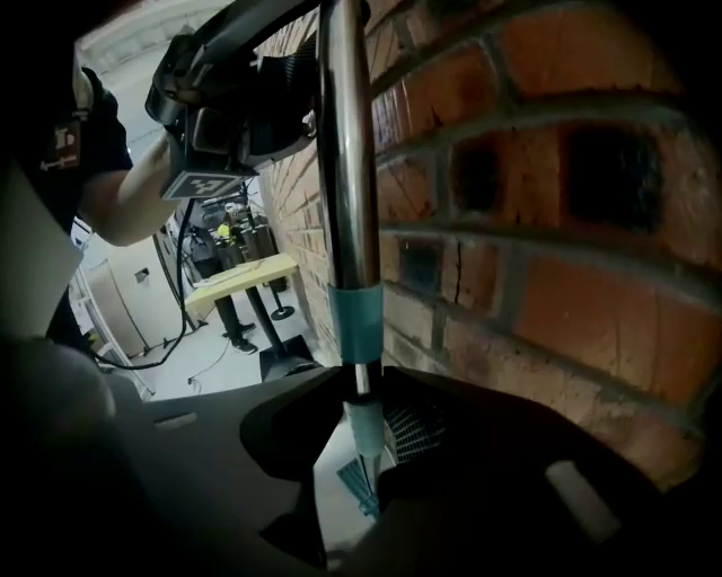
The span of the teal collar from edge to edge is 1.0 inches.
